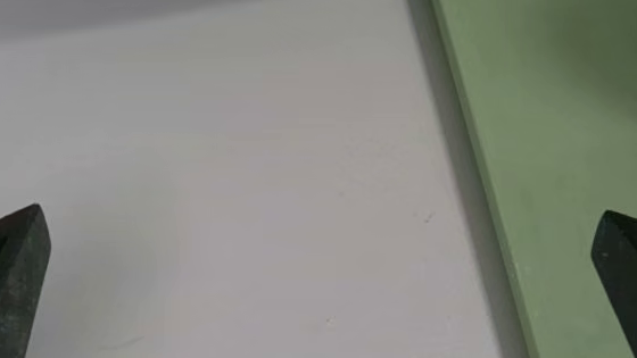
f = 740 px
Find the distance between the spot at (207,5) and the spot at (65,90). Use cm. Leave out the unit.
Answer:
6.8
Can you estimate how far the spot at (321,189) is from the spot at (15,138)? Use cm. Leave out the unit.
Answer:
12.2
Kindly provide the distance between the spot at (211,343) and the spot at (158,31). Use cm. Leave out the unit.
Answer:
12.9
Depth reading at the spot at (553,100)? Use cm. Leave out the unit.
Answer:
32.0
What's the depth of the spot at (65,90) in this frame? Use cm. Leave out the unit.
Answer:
28.9
